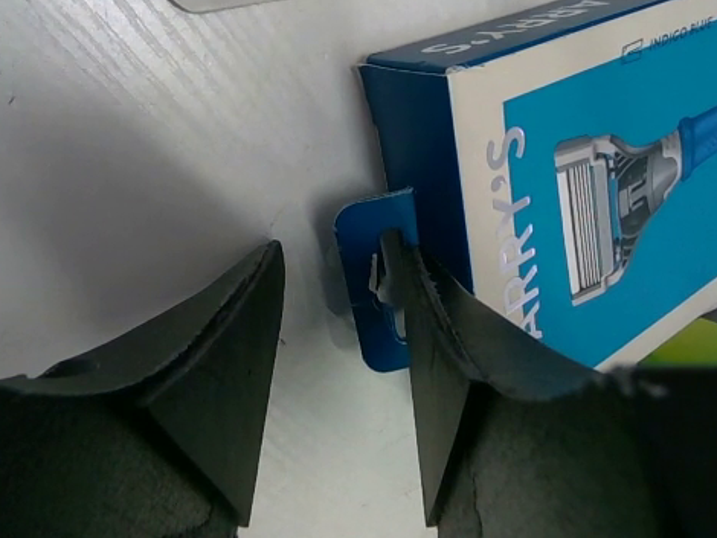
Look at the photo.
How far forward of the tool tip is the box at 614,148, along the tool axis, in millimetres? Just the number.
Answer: 28
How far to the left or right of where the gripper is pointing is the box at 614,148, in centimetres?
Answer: right by 7.1
